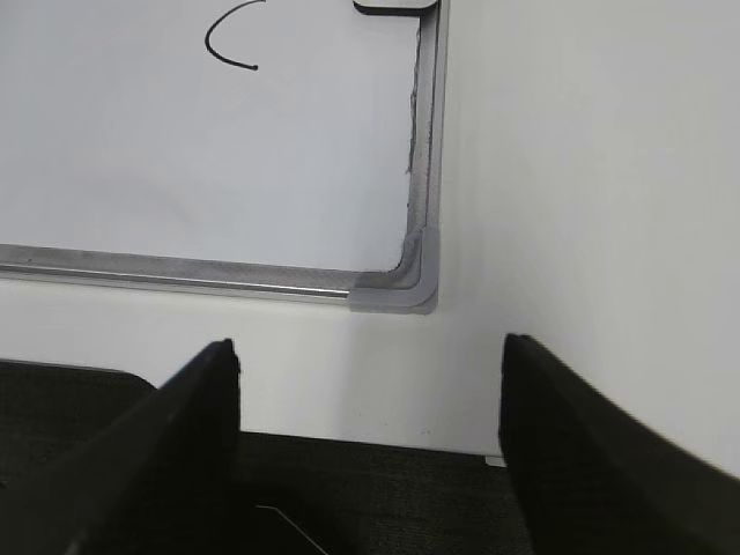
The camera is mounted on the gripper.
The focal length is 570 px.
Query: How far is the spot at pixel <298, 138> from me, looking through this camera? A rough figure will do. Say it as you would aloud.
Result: Thirty-four centimetres.
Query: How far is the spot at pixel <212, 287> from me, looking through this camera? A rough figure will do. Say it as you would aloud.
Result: Thirty-one centimetres.
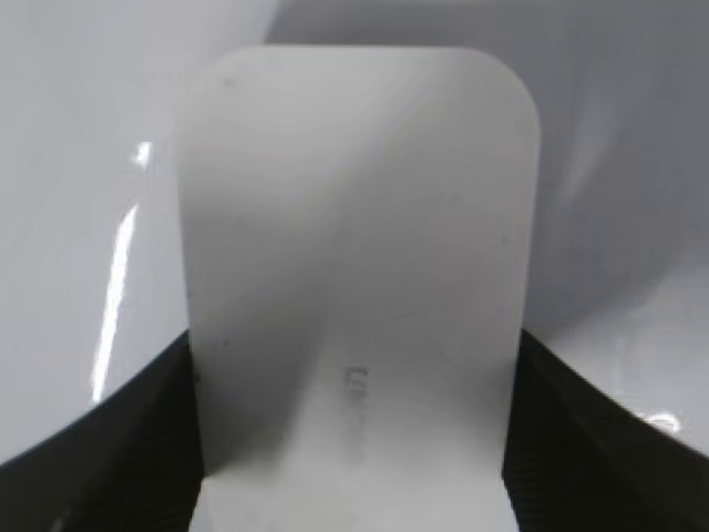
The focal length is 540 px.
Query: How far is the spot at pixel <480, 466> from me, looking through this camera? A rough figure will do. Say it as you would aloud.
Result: Eleven centimetres.
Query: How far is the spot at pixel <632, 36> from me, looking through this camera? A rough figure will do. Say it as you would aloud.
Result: Ten centimetres.
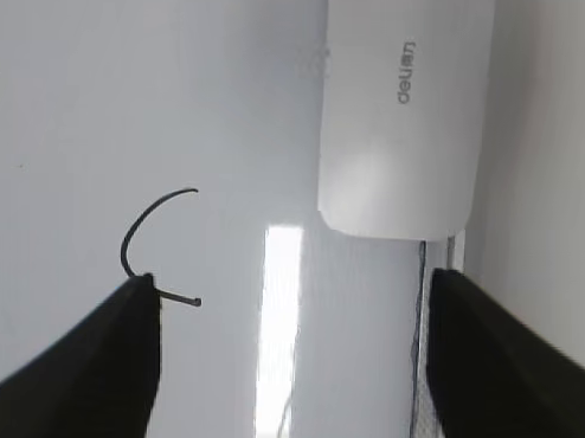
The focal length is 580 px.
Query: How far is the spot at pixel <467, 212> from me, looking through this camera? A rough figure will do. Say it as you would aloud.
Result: Twenty-three centimetres.
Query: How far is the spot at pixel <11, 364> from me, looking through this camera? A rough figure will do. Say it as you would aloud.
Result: Twenty-nine centimetres.
